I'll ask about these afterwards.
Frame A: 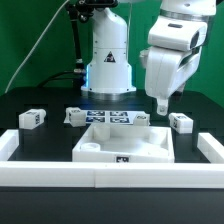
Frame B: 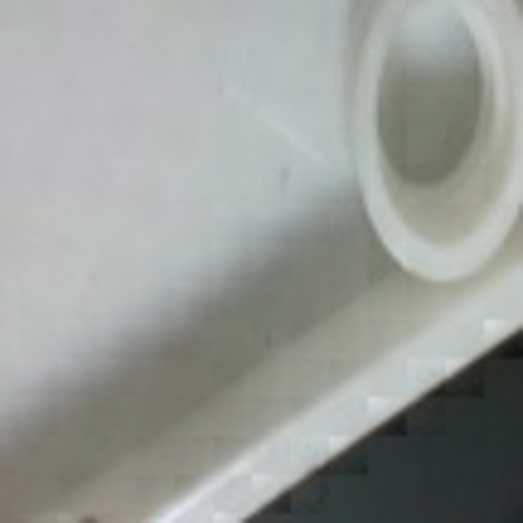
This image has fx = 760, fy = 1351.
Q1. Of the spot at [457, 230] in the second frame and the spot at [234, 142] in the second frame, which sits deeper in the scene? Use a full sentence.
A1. Looking at the spot at [457, 230] in the second frame and the spot at [234, 142] in the second frame, the one further back is the spot at [234, 142] in the second frame.

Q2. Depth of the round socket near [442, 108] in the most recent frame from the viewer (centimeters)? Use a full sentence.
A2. The depth of the round socket near [442, 108] in the most recent frame is 15.4 centimeters.

